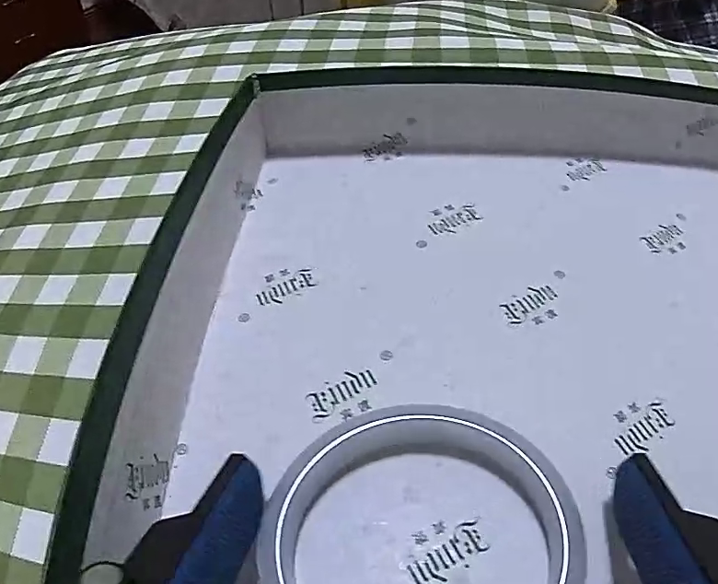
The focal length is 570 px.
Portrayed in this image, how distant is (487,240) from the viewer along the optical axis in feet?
0.577

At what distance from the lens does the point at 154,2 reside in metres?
1.182

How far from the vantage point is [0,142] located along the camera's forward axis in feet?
0.892

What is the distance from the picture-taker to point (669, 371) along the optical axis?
0.448 feet

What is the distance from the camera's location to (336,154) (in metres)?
0.214

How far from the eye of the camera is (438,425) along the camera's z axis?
0.128 metres

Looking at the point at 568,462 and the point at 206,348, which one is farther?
the point at 206,348

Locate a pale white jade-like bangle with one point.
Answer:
(422, 554)

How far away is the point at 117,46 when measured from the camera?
0.400 meters

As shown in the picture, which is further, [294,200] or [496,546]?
[294,200]

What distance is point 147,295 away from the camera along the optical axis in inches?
5.21

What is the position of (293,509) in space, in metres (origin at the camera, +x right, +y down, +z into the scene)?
(-0.016, 0.048, 0.119)

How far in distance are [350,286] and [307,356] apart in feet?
0.090

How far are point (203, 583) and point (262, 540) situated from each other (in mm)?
31

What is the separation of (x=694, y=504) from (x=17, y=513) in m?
0.175

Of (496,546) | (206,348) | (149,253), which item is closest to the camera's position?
(496,546)

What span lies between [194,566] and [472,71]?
0.583 ft

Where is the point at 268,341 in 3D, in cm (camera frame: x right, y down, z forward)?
(-2.5, 1.3, 15.7)
